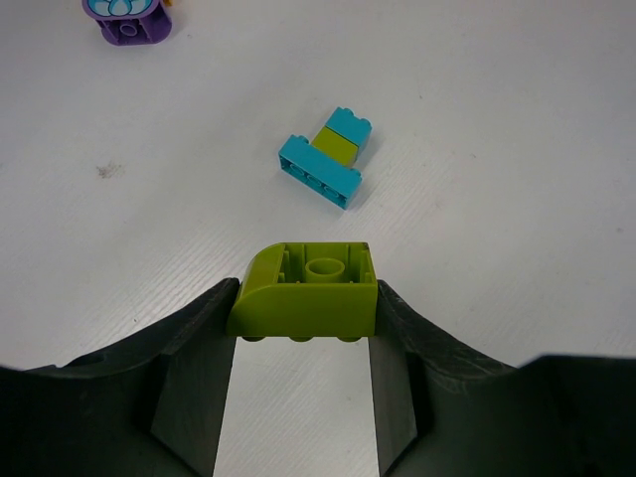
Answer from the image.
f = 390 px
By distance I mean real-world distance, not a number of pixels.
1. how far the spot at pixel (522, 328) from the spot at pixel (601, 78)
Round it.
I get 24 centimetres.
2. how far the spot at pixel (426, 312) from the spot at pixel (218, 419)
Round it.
I get 21 centimetres.
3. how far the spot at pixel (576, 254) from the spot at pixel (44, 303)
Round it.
I get 42 centimetres.
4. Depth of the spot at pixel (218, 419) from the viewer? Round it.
Estimated at 12 centimetres.
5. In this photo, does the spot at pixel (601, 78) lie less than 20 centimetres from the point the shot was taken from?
No.
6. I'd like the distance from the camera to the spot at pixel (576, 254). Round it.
I'd estimate 31 centimetres.
